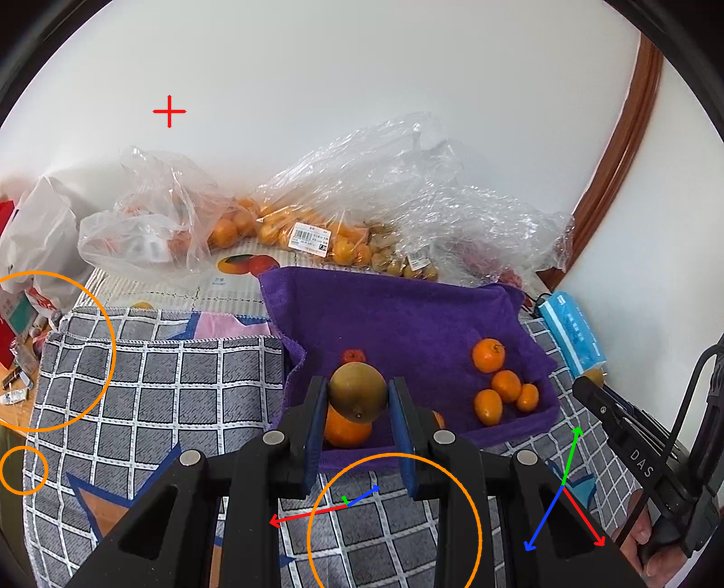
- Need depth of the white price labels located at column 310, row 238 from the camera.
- 14.4 inches
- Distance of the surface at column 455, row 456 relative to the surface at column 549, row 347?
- 17.2 inches
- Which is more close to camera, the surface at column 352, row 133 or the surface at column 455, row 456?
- the surface at column 455, row 456
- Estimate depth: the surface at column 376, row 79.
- 11.6 inches
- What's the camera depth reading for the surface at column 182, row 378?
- 8.5 inches
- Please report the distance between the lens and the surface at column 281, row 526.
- 6.3 inches
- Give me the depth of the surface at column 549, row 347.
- 15.2 inches
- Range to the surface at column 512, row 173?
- 17.2 inches
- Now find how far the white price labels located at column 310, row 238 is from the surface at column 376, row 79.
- 10.3 inches
